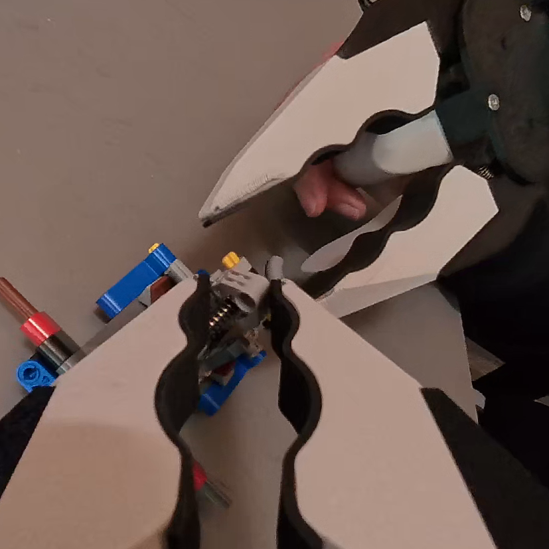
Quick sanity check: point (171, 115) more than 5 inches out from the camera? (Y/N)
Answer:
Y
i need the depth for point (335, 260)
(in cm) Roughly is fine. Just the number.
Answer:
21
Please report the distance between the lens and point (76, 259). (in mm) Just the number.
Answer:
192
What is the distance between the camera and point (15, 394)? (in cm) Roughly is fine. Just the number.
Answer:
15
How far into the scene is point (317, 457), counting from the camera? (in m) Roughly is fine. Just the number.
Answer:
0.08
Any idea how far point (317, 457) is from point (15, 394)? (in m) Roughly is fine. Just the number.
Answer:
0.11
